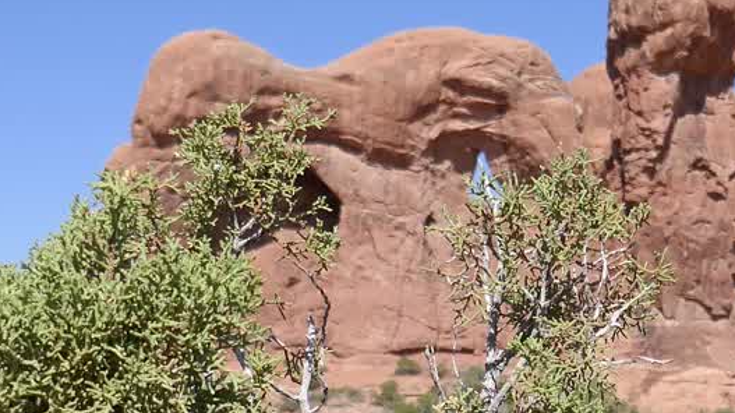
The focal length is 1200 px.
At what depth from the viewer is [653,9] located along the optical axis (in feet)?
119

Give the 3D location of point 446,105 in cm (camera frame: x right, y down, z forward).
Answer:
(263, -328, 3971)

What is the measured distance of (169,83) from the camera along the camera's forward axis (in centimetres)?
3860

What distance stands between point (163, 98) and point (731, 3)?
57.7 ft

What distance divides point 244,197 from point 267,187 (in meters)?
0.29

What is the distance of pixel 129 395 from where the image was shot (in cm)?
859

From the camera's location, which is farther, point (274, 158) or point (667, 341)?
point (667, 341)

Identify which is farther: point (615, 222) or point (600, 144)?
point (600, 144)

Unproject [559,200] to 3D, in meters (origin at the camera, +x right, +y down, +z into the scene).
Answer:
(1.89, -0.07, 11.74)

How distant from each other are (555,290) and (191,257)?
13.9ft

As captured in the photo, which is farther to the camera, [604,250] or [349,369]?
[349,369]

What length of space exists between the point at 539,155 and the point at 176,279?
3122cm

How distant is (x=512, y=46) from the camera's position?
40.0 m

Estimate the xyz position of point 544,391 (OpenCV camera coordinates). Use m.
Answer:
(1.64, 1.72, 11.04)

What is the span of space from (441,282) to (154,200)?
1204 inches

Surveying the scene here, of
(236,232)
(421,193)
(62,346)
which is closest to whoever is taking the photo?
(62,346)

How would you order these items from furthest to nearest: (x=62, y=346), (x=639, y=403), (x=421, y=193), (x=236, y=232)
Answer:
(x=421, y=193) > (x=639, y=403) > (x=236, y=232) > (x=62, y=346)

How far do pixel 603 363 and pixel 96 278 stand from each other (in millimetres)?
4628

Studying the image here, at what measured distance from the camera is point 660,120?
36702 mm

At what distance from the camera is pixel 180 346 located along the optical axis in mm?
8881

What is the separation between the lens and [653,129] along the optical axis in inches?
1448

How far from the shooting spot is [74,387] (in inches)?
342

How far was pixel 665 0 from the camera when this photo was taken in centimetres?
3598
